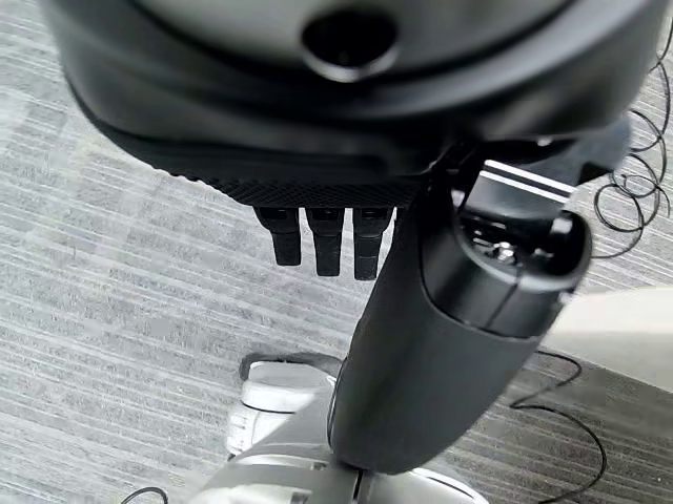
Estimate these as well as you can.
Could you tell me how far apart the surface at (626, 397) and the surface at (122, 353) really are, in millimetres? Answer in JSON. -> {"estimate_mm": 1026}
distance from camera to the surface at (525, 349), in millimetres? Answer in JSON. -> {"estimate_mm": 71}
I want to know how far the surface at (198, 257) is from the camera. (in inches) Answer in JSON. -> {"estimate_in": 24.5}
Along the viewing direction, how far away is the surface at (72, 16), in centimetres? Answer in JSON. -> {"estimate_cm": 4.1}
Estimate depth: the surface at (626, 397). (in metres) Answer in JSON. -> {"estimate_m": 0.679}
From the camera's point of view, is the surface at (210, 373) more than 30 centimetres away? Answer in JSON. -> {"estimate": true}
